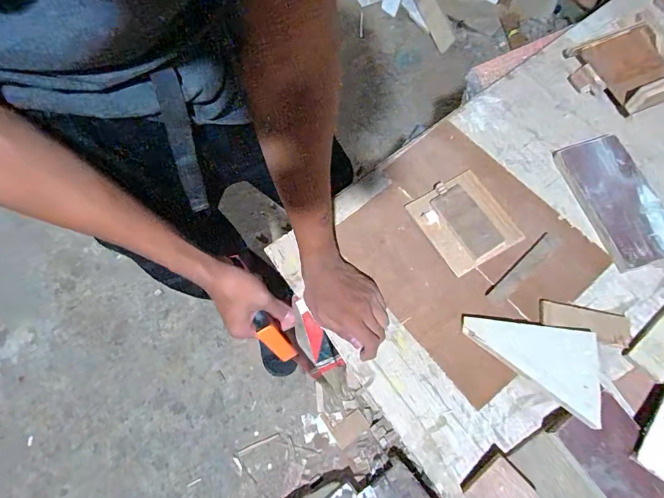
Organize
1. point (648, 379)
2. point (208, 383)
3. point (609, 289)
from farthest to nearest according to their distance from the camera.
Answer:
point (208, 383), point (609, 289), point (648, 379)

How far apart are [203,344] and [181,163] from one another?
36.46 inches

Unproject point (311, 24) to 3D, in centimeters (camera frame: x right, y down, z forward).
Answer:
(-1.5, -17.0, 29.6)

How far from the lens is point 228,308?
18.89 inches

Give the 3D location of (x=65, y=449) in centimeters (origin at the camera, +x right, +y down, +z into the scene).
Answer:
(-79.9, 60.4, 117.0)

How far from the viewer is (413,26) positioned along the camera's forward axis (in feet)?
5.69

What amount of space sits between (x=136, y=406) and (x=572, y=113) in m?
1.34

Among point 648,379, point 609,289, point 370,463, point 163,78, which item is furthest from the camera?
point 370,463

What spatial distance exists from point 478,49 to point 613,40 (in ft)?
3.45

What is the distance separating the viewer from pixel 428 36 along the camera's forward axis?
5.552 feet

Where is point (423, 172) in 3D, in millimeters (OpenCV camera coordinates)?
(142, -118, 601)

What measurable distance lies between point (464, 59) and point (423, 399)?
148.7cm

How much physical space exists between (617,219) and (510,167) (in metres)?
0.16

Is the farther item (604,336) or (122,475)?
(122,475)

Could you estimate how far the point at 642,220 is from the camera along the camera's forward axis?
0.54 meters

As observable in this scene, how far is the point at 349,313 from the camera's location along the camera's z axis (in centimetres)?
49.9

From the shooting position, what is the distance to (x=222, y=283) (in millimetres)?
465

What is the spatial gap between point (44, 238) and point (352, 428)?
124.4 cm

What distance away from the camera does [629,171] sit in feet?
1.84

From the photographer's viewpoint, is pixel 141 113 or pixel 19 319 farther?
pixel 19 319

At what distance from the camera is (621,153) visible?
57.6cm

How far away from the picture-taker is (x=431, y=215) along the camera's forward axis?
565 millimetres
